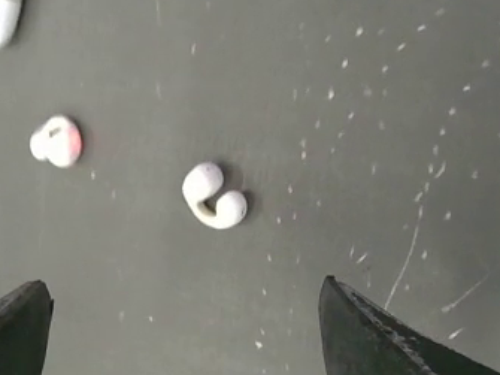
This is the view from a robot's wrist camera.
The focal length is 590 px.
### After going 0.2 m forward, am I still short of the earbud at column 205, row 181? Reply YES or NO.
NO

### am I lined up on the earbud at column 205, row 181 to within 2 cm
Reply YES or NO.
NO

